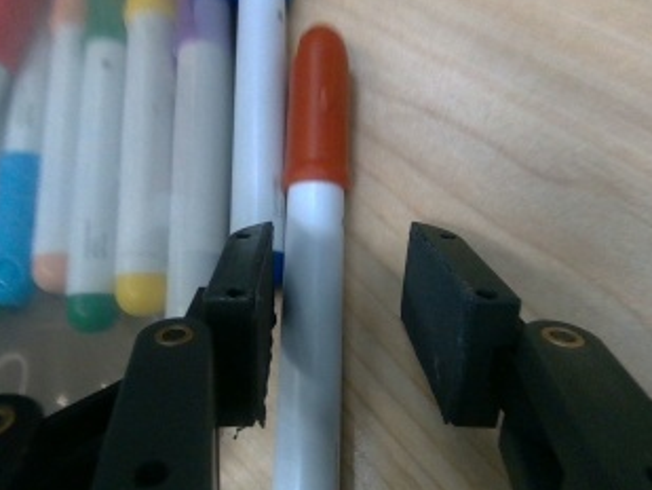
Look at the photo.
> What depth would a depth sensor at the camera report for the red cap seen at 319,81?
The red cap seen at 319,81 sits about 12.1 centimetres away.
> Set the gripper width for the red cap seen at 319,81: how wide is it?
1.6 centimetres, roughly.
